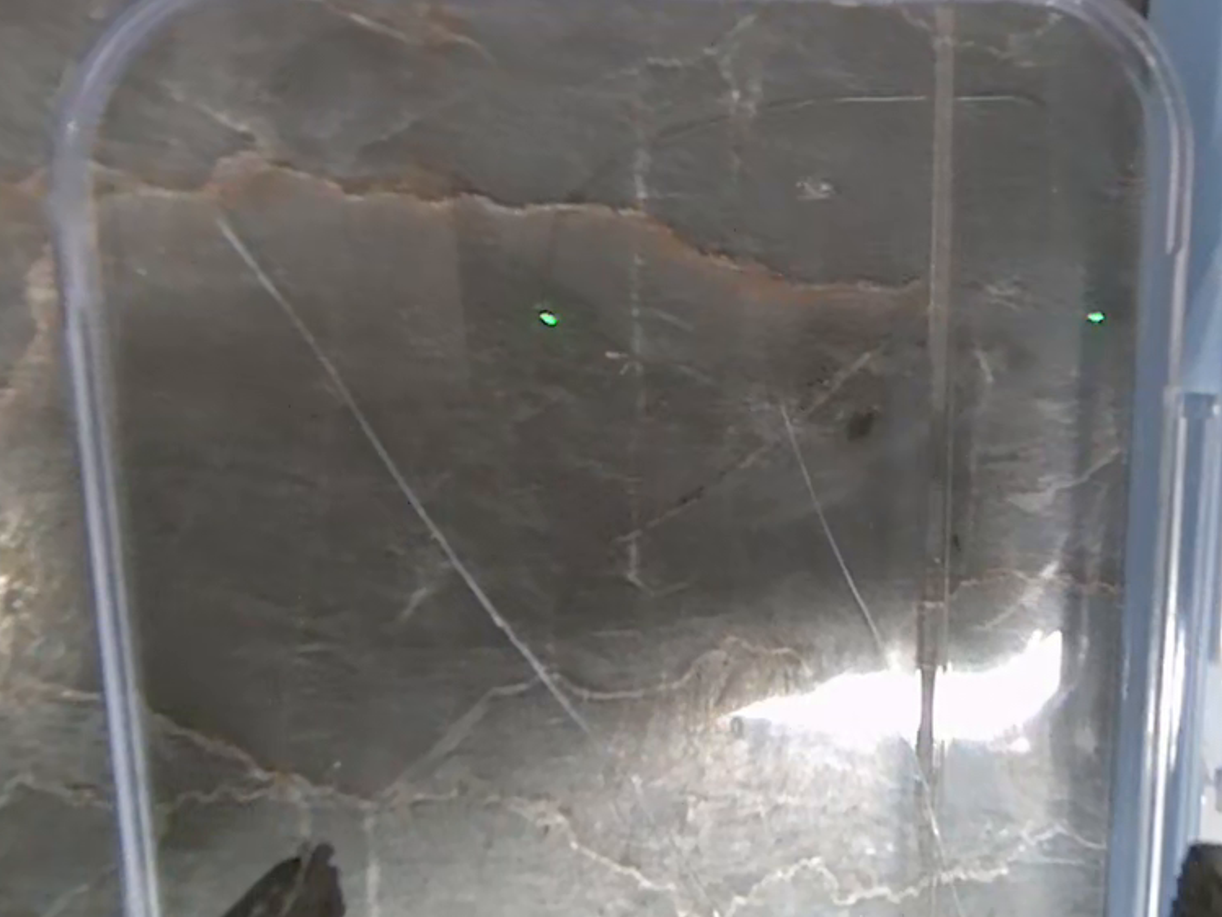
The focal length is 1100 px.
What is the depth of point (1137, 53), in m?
0.124
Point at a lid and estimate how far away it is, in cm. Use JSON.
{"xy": [622, 307], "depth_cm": 10.9}
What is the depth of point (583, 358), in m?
0.109
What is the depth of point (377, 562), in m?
0.106
